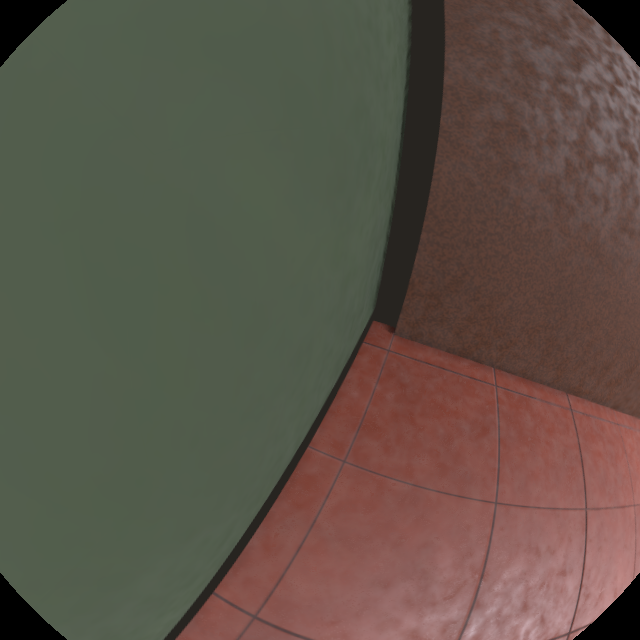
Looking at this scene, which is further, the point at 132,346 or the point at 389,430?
the point at 389,430

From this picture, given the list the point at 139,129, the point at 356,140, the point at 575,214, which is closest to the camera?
the point at 139,129

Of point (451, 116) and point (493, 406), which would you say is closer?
point (451, 116)

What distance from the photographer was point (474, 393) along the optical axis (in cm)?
71.0

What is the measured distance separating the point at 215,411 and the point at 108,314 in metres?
0.143

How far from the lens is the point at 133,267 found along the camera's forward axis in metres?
0.099

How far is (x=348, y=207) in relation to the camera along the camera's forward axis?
36.7 cm

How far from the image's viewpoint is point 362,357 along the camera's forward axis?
837 millimetres

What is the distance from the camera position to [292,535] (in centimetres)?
38.3

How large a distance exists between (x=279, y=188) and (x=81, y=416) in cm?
22.1

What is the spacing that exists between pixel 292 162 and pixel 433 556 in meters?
0.743

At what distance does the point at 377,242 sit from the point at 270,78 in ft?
1.993

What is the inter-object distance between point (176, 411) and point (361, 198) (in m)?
0.436

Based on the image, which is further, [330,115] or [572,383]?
[572,383]

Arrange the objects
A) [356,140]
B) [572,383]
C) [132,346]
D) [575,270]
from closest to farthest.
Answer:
[132,346]
[356,140]
[575,270]
[572,383]

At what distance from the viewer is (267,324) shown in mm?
251

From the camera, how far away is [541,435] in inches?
21.23

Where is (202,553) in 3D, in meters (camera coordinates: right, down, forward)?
(-0.181, 0.360, 0.224)

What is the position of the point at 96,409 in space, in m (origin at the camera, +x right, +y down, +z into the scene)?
(-0.124, 0.050, 0.090)

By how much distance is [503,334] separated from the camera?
2.366 feet

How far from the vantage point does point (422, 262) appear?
739 mm

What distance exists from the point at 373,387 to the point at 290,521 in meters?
0.461

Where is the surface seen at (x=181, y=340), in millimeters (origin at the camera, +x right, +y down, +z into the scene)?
(-93, 14, 147)
